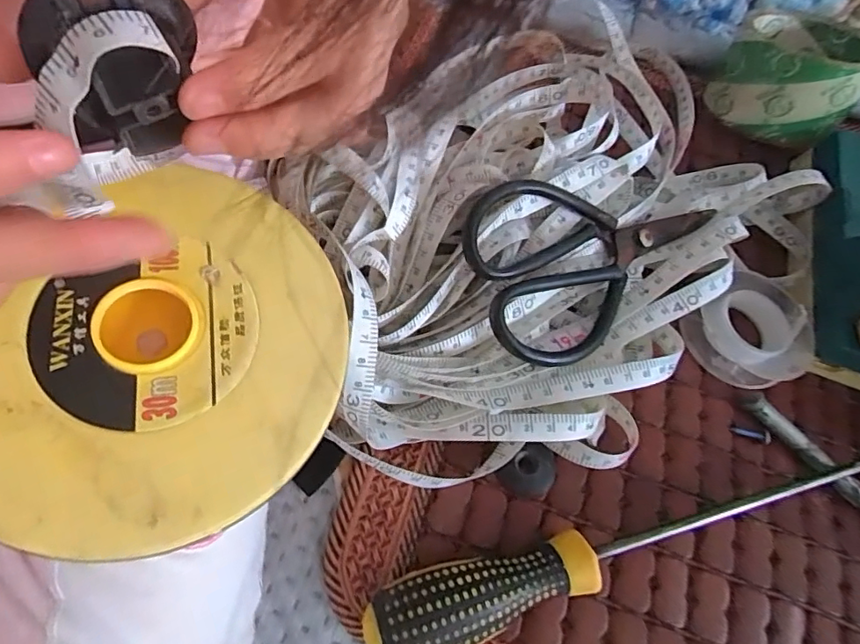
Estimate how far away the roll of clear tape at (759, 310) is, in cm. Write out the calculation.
Opposite edges: (720, 295), (794, 379)
Real size: about 6.4 cm
Size in pixels = sqrt((794 - 720)^2 + (379 - 295)^2) = 112 px
Focal length: about 520 px
Distance from the camera = focal length * real size / size in pixels = 520 * 6.4 / 112 = 29.7 cm
